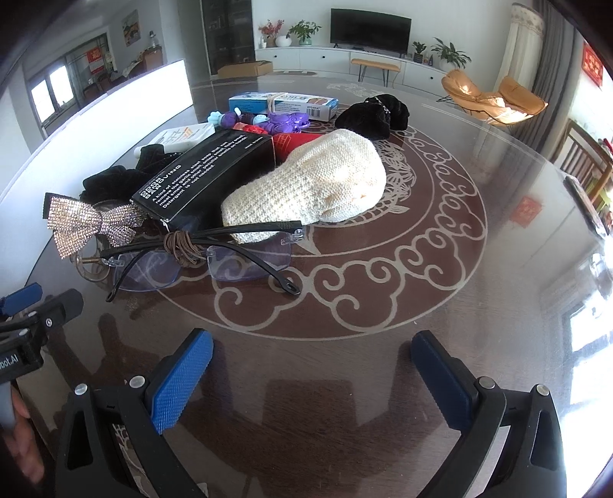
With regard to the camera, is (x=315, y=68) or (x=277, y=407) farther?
(x=315, y=68)

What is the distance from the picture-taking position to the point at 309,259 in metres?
0.14

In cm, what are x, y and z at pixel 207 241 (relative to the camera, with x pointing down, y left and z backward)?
(-1.1, 5.6, -11.9)

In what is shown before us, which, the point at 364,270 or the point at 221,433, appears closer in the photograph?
the point at 221,433

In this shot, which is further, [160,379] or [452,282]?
[452,282]

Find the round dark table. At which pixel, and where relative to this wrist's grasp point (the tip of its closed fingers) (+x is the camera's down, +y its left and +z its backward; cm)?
(421, 291), offset (-2.0, -6.4, 0.1)

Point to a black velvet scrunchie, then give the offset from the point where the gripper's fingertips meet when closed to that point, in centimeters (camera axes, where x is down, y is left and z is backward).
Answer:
(371, 113), offset (-18.7, -6.0, -6.9)

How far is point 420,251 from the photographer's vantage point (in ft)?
0.47

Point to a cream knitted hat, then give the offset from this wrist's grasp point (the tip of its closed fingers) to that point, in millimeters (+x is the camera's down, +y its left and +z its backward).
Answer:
(317, 188), offset (-77, -3, 6)

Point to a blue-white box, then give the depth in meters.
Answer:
(284, 104), 0.238 meters

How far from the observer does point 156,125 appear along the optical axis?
0.28 metres

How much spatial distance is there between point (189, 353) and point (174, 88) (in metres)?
0.43

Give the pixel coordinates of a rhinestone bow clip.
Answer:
[88,226]

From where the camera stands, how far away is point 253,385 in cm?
10.1

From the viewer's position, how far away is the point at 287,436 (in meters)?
0.09

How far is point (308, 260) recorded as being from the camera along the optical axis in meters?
0.14

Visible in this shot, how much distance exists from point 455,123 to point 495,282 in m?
0.32

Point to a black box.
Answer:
[207,176]

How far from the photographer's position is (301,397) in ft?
0.32

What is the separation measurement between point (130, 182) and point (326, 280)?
0.602 feet

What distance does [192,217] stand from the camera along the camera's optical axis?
0.13 m

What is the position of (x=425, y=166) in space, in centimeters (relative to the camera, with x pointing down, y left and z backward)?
(-9.7, -11.4, -20.2)

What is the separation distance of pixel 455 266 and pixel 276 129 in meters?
0.20
